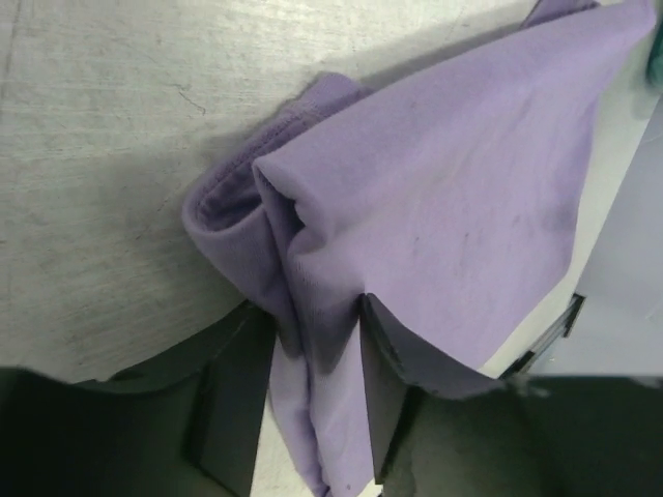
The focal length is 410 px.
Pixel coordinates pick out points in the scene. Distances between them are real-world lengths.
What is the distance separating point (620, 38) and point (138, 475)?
10.59 inches

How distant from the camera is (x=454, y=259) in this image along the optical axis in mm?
205

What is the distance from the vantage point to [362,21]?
130 mm

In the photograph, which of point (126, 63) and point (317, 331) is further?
point (317, 331)

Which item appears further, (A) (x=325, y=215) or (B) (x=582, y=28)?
(B) (x=582, y=28)

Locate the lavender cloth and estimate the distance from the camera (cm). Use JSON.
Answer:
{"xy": [445, 207], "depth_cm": 18.1}

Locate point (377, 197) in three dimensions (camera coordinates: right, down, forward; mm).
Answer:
(14, -16, 116)

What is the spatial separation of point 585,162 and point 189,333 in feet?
0.957

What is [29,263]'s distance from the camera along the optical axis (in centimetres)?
9.0

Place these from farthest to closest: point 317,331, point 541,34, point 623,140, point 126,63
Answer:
point 623,140, point 541,34, point 317,331, point 126,63

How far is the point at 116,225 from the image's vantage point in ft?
0.331

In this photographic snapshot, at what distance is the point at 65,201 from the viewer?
3.57 inches

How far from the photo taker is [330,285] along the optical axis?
127 mm

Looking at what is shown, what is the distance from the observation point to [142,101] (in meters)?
0.094

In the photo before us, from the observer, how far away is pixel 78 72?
83 mm

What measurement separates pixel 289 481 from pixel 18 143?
211 millimetres

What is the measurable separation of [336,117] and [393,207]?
0.136 ft

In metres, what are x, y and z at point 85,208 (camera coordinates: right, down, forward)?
(-0.057, -0.010, 0.094)
